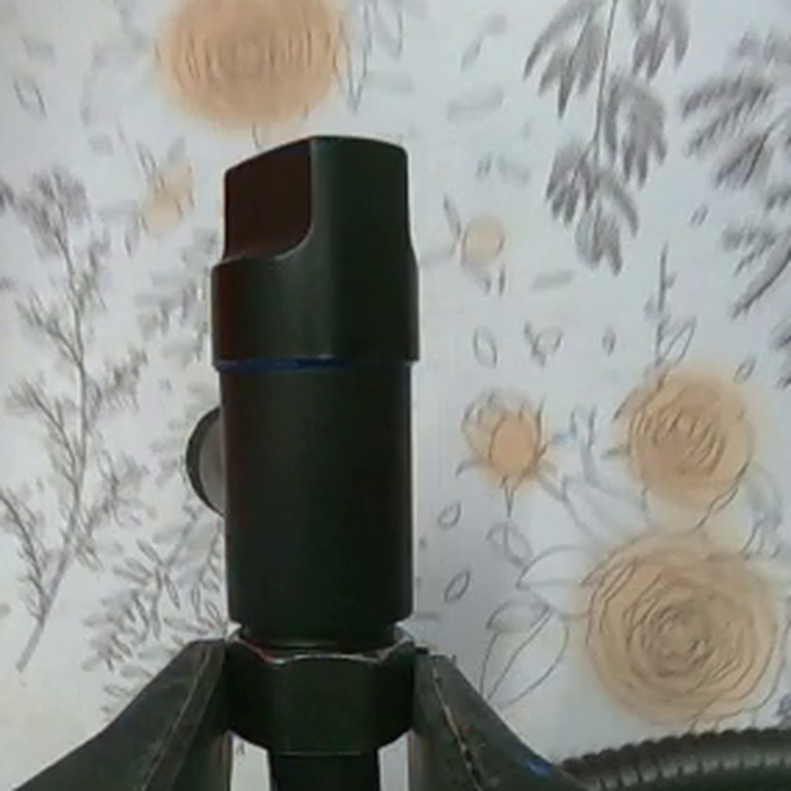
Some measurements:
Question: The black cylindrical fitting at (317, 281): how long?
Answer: Approximately 59 millimeters.

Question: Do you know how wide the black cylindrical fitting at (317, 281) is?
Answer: I'd say 22 millimeters.

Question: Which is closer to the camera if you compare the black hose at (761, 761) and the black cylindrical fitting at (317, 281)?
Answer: The black cylindrical fitting is closest.

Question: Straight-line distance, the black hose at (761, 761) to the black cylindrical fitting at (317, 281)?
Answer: About 144 millimeters apart.

